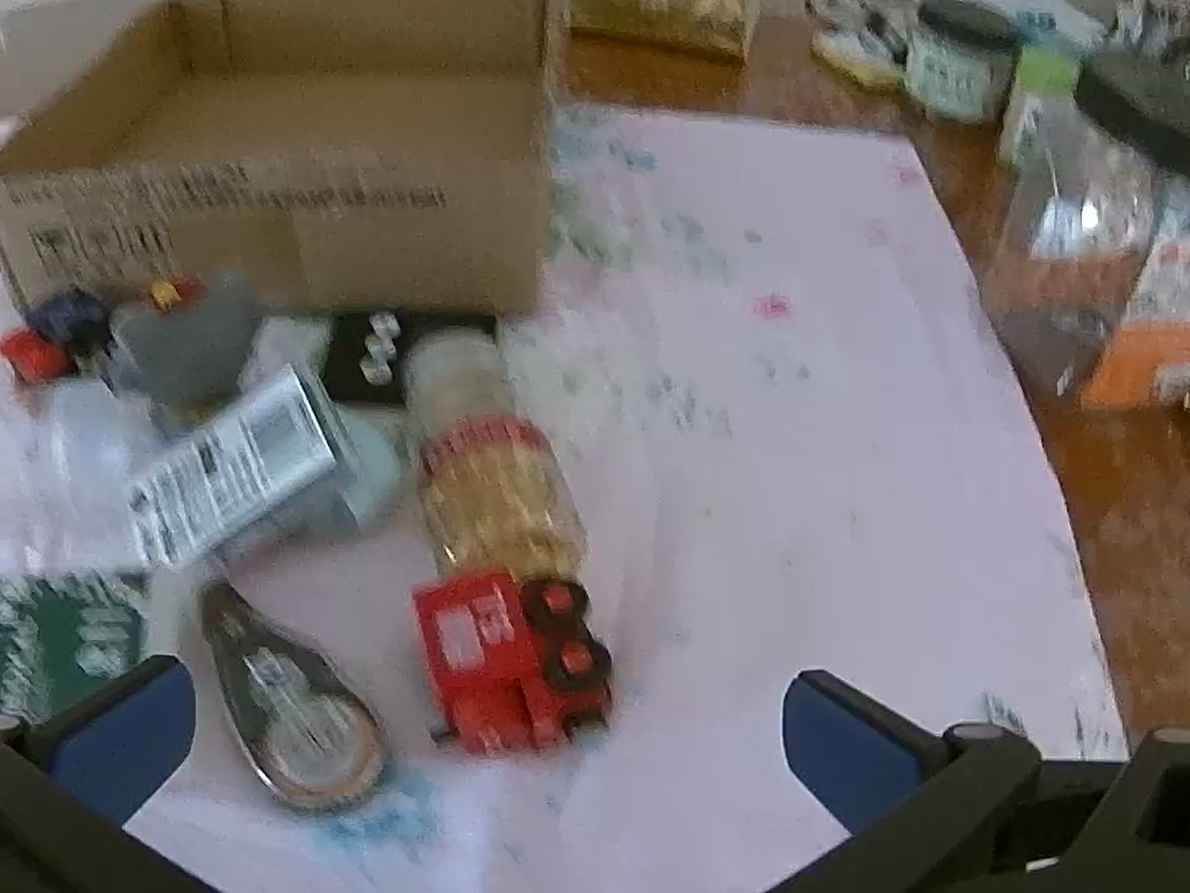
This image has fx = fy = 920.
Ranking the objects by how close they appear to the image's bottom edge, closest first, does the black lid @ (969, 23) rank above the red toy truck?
no

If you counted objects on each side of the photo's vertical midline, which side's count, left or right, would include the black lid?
right

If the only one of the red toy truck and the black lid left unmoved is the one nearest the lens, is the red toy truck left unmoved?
yes

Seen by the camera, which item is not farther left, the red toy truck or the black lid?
the black lid

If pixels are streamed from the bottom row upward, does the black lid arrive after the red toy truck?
yes

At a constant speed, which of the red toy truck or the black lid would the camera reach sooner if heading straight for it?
the red toy truck

